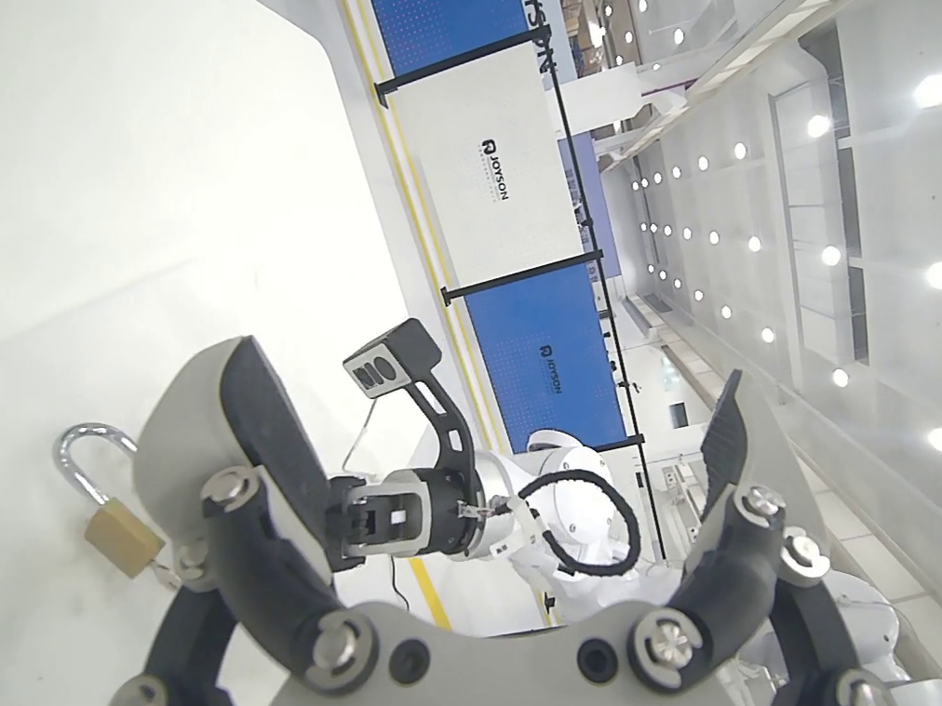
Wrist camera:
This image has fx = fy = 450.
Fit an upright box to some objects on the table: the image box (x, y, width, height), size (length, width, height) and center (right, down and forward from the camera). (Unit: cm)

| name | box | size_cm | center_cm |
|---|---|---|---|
| brass padlock | [54, 423, 111, 155] | [8.3, 3.2, 2.9] | [-18.6, 7.7, 24.4] |

